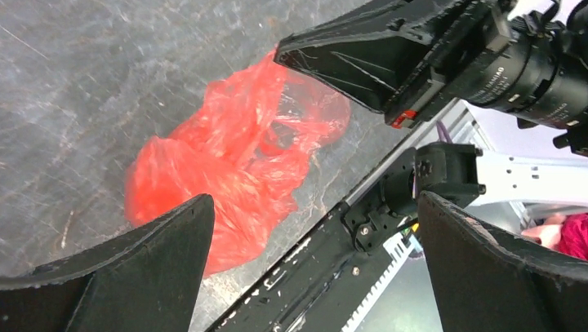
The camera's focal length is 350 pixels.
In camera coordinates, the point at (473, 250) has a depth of 92 mm.
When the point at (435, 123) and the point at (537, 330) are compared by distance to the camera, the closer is the point at (537, 330).
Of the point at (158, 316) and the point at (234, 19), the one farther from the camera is the point at (234, 19).
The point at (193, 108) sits 422 mm from the camera.
